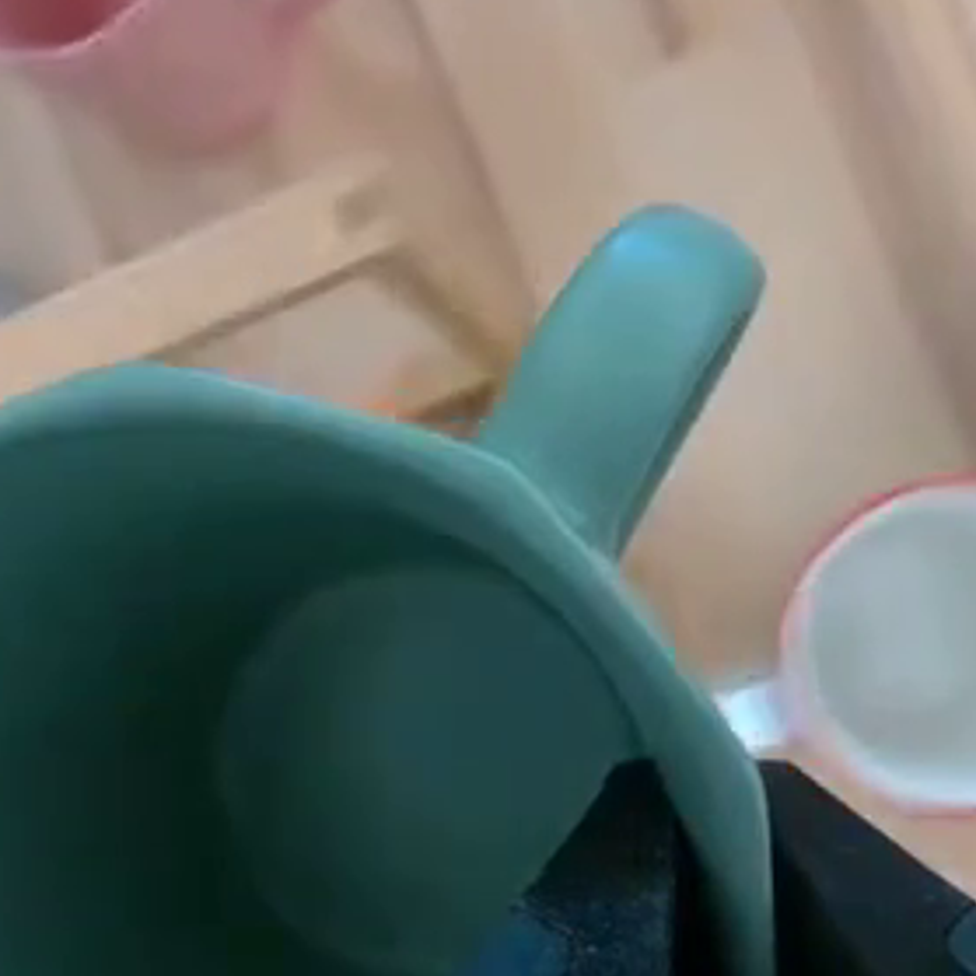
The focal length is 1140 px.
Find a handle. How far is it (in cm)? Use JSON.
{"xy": [638, 330], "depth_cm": 9.9}
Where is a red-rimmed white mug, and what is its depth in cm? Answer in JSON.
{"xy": [942, 687], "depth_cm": 33.1}
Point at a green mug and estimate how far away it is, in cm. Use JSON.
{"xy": [166, 690], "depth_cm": 14.4}
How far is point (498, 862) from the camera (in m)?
0.146
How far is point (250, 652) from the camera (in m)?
0.152
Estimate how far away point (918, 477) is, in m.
0.381
